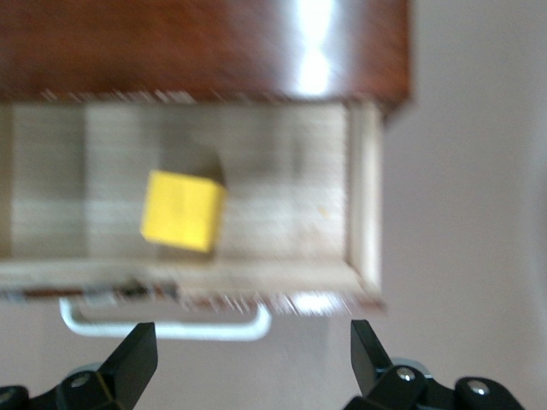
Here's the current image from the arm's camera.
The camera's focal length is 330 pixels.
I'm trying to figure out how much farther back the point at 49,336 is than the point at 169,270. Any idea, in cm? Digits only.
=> 13.8
